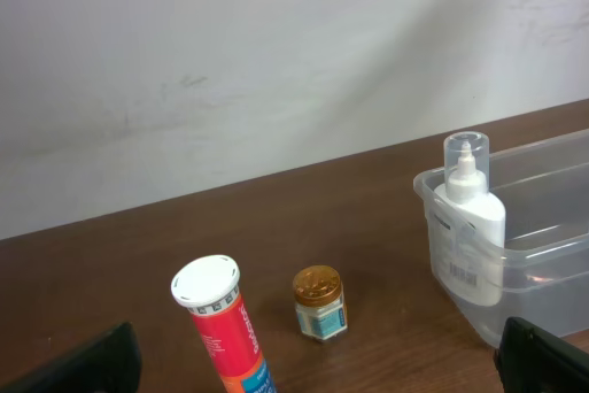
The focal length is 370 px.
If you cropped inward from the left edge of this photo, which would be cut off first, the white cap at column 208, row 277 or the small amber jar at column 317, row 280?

the white cap

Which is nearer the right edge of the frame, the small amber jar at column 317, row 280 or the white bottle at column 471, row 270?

the white bottle

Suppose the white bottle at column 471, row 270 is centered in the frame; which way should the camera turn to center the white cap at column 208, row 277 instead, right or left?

left

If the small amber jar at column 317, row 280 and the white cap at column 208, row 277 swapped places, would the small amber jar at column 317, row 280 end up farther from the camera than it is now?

no

